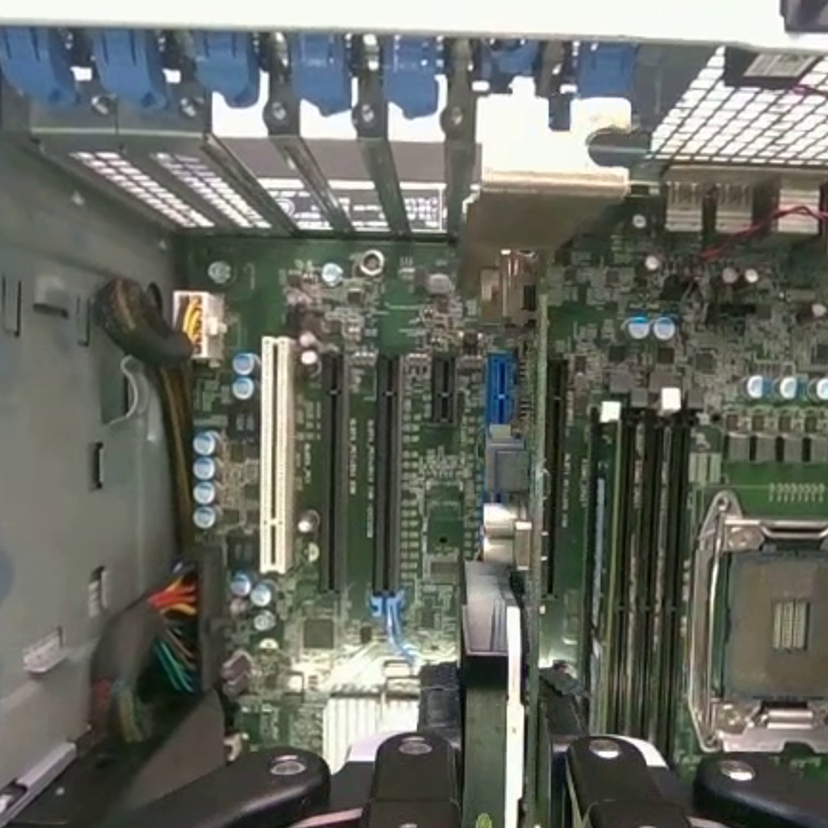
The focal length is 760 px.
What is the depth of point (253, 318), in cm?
28.1
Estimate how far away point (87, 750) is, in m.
0.21
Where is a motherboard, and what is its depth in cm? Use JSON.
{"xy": [740, 463], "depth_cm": 28.6}
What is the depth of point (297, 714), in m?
0.29
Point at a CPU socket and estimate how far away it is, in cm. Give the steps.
Pixel: (792, 664)
Opposite edges: (791, 743), (796, 519)
Size in pixels = √((796 − 791)² + (743 − 519)²) = 224 px
Physical size ≈ 8.6 cm
Depth = focal length × physical size ÷ size in pixels = 760 × 8.6 ÷ 224 = 29.2 cm
